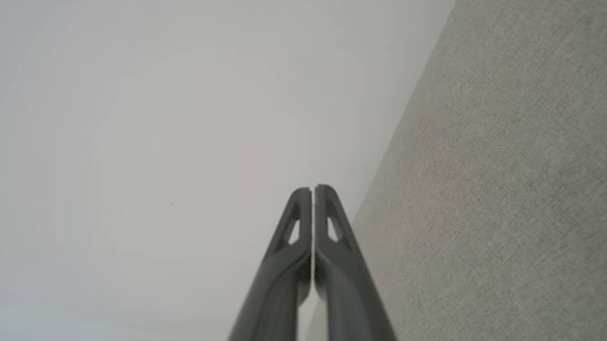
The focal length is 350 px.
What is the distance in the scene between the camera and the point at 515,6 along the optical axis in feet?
0.749

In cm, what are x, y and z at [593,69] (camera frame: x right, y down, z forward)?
(14.2, -4.9, 16.2)

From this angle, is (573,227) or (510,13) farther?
(510,13)

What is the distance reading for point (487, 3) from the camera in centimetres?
26.6

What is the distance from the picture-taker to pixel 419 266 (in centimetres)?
29.5

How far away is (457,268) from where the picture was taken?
0.246 meters

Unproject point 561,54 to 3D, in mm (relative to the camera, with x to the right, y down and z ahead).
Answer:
(141, -63, 183)

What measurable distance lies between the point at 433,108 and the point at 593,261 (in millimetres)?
197

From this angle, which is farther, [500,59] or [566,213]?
[500,59]

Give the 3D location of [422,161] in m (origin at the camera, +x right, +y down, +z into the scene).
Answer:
(0.110, -0.008, 0.323)

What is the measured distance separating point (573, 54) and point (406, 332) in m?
0.239

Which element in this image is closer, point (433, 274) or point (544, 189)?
point (544, 189)

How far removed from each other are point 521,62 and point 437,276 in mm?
162

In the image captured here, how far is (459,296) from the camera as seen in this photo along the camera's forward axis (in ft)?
0.790

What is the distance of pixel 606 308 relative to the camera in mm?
148

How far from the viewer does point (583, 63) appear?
0.552 feet

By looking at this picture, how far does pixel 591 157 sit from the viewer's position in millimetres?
159

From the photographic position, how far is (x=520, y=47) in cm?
21.7

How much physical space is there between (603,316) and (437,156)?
166 millimetres

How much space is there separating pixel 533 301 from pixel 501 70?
145 millimetres

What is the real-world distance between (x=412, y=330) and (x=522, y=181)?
0.520ft
